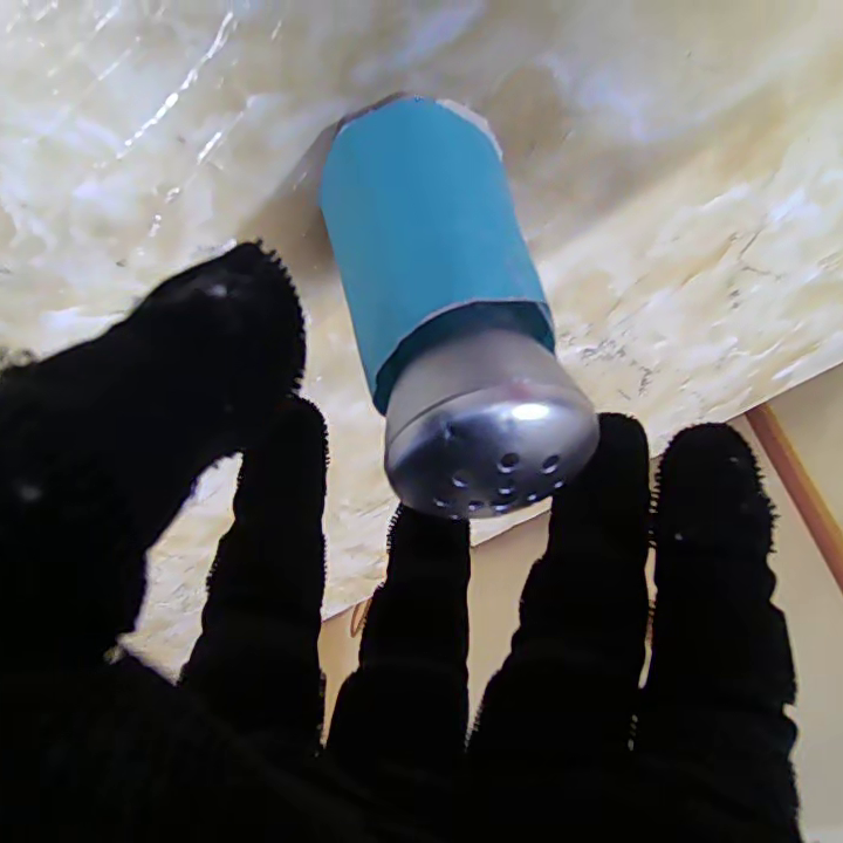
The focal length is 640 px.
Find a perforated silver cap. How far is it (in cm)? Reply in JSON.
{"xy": [494, 434], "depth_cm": 10.5}
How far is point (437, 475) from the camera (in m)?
0.112
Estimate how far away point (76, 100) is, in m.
0.133
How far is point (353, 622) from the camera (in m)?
0.447
